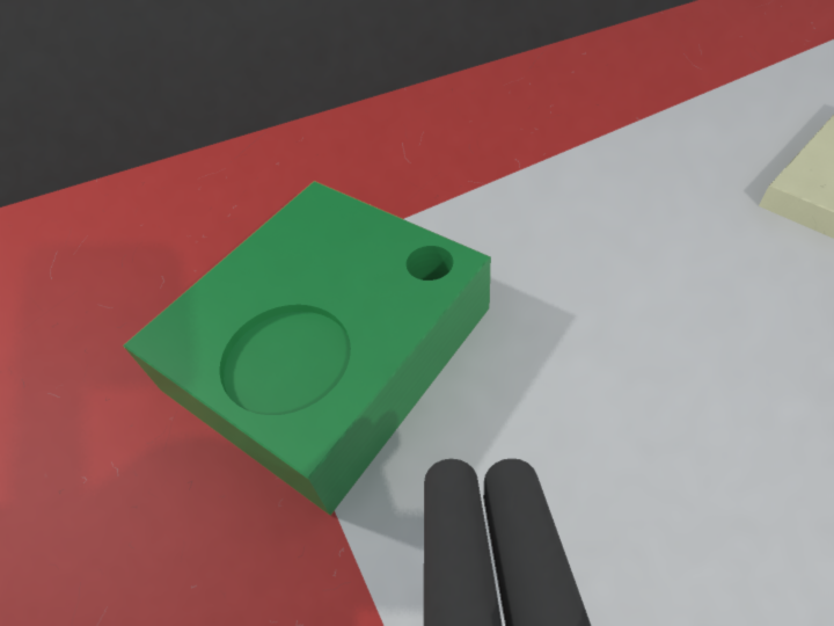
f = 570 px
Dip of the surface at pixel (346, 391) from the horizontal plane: 0 degrees
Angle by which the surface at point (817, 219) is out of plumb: 0 degrees
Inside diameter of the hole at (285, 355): 1.6 in
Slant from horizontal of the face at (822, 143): 0 degrees
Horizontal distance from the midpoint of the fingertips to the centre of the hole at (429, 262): 3.7 in
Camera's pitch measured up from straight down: 38 degrees
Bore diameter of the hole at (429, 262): 0.6 in
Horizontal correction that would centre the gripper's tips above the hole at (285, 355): 3.1 in
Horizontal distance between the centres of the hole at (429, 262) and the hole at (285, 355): 2.3 in
